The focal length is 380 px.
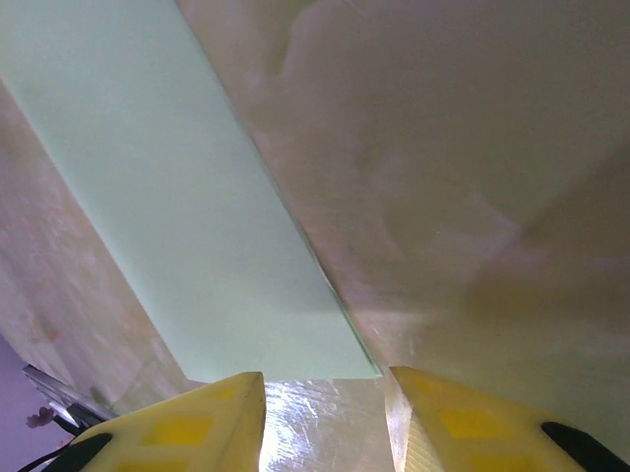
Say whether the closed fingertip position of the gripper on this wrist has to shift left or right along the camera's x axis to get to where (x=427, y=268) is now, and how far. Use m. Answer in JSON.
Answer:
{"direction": "right", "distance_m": 0.021}

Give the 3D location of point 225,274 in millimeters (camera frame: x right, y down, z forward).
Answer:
(-29, 12, 123)

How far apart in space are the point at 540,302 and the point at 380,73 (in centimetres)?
4.9

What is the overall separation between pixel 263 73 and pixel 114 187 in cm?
8.6

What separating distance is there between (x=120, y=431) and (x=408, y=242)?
0.205ft

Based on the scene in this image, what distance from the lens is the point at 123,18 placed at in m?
0.091

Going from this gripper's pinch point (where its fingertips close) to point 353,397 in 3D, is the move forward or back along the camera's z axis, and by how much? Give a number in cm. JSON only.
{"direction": "forward", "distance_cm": 2.5}

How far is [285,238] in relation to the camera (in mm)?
98

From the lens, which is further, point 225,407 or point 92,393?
point 92,393

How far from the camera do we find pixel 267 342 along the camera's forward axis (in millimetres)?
130

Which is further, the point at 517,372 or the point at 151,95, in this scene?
the point at 151,95

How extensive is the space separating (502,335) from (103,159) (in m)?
0.131

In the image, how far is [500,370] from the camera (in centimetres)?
8.1

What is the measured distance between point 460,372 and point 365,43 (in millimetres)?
72

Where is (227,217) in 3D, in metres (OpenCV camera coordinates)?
(-0.025, -0.005, 0.107)

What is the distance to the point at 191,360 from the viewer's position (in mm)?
178

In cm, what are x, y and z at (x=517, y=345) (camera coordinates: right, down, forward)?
(4.0, 2.2, 7.5)

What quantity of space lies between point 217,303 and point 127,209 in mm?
47

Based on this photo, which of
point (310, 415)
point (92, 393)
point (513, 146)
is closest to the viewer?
point (513, 146)

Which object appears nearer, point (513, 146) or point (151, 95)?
point (513, 146)

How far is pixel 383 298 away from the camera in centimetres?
8.9

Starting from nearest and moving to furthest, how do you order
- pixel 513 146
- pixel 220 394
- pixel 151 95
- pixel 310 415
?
pixel 513 146, pixel 220 394, pixel 151 95, pixel 310 415

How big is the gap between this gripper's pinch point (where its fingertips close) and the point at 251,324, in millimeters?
45

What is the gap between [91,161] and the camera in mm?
136

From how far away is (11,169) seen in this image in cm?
18.5

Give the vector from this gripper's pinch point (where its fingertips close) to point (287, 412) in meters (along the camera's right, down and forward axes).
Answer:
(-0.013, 0.032, 0.056)

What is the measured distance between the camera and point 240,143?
0.295 ft
